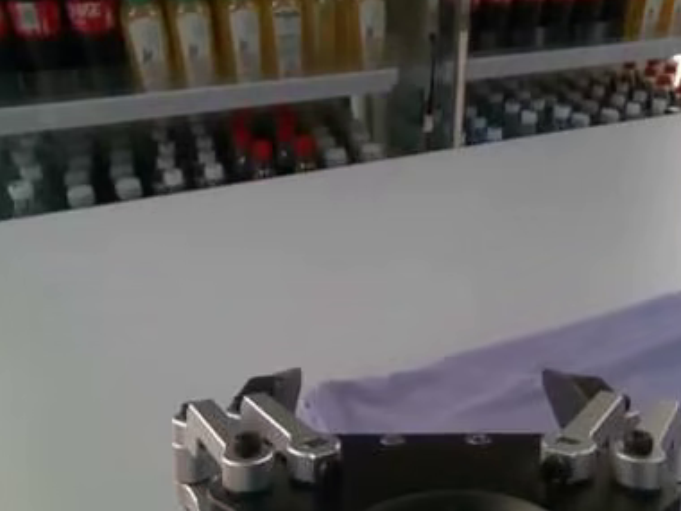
Prompt: Of the two, the surface at (499, 409) and the surface at (563, 173), which is closest to the camera?
Response: the surface at (499, 409)

Prompt: What's the depth of the surface at (477, 289) in this frame in cm? No need to be exact.
Response: about 37 cm

Prompt: Tell me: the surface at (162, 264) or the surface at (477, 368), which is nearer the camera?
Response: the surface at (477, 368)

Prompt: From where this photo was taken, how far away is the surface at (389, 205) in cm? No need to be exact.
Response: about 47 cm

Prompt: Depth reading at the surface at (402, 56) in cm? No need to be exact.
Response: about 102 cm

Prompt: Let me check the distance from the surface at (477, 368) to the surface at (499, 409). I need it in cm. No need to be exact.
Response: about 3 cm

Prompt: Using depth, how far is the surface at (162, 264) from the surface at (389, 205) in cm? No need to be exact.
Response: about 18 cm

